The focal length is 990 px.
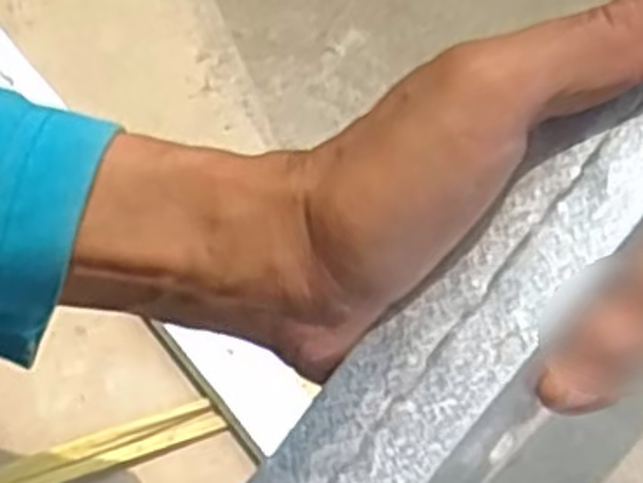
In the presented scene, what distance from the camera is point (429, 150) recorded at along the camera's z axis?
21.3 centimetres

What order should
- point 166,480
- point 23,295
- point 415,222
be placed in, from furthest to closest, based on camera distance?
1. point 166,480
2. point 23,295
3. point 415,222

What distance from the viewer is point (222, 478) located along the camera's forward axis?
0.47 meters

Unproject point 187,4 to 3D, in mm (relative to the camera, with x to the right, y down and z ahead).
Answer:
(-84, -148, 611)

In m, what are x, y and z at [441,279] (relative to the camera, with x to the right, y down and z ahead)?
(0.028, 0.009, 0.233)

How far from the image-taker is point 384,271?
22.2 cm

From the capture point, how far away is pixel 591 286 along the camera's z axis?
0.730ft

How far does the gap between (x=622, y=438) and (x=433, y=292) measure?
0.33 m

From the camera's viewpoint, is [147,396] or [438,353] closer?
[438,353]

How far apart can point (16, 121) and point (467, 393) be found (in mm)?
127

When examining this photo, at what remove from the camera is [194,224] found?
0.23 meters

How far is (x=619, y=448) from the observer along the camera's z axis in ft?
1.70

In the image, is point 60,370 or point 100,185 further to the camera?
point 60,370

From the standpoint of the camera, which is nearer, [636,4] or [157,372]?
[636,4]

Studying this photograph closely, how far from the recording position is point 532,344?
22.2cm

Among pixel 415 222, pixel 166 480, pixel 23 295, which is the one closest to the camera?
pixel 415 222

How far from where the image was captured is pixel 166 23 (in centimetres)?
61.0

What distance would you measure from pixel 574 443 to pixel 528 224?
0.32m

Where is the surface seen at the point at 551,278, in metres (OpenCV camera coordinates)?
(0.051, 0.008, 0.224)

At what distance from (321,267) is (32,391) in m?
0.30

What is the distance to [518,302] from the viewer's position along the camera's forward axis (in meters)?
0.23

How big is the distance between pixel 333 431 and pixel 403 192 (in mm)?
59
